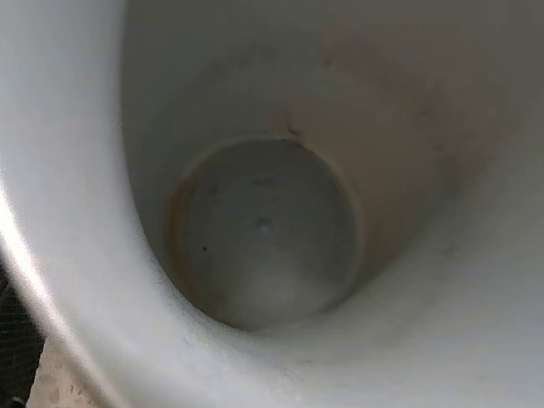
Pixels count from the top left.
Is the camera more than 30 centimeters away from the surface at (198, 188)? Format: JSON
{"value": false}

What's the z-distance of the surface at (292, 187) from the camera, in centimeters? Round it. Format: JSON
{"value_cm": 14}

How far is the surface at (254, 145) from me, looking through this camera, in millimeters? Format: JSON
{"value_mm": 140}

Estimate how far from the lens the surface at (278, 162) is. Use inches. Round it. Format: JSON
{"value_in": 6}

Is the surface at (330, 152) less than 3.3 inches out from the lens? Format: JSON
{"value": false}

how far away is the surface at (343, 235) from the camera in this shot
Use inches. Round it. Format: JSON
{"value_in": 6}

